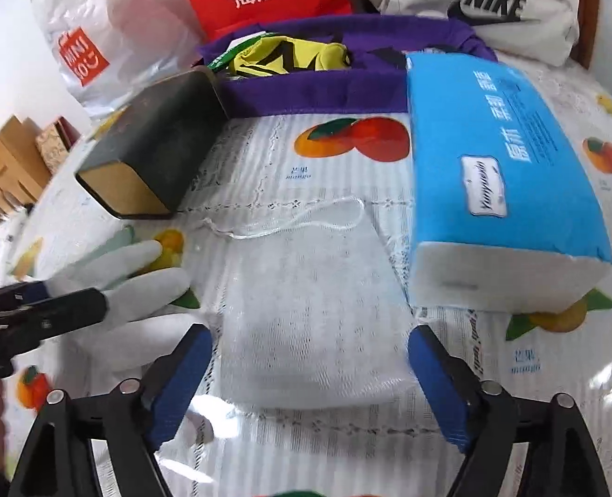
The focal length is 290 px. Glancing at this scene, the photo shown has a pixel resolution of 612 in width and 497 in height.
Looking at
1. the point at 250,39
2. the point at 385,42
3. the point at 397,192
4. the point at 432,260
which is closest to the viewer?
the point at 432,260

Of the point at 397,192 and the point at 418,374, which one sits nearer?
the point at 418,374

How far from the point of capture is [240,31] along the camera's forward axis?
1.079 feet

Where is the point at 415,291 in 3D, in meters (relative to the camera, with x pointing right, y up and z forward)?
(0.045, -0.018, 0.112)

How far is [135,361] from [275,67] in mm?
257

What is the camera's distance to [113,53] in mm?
270

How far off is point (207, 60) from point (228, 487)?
40.1 centimetres

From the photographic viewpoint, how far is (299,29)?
31.5cm

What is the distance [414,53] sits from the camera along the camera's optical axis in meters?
0.149

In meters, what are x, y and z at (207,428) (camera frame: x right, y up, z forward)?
(-0.048, -0.086, 0.112)

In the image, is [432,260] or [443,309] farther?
[443,309]

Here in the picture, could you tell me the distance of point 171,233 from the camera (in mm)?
185

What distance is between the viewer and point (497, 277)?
0.088m

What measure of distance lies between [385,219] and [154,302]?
0.452 ft

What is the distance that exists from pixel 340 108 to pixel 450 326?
182mm

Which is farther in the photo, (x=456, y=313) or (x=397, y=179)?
(x=397, y=179)

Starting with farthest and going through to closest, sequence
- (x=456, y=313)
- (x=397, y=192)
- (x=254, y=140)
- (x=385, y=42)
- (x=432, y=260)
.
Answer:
(x=385, y=42), (x=254, y=140), (x=397, y=192), (x=456, y=313), (x=432, y=260)

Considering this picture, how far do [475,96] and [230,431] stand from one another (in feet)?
0.653

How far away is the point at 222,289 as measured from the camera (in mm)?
153

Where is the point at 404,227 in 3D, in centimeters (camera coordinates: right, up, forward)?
(5.4, 1.2, 15.0)

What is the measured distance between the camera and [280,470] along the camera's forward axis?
0.097m

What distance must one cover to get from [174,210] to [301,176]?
0.310ft

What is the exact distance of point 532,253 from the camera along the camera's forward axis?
71mm
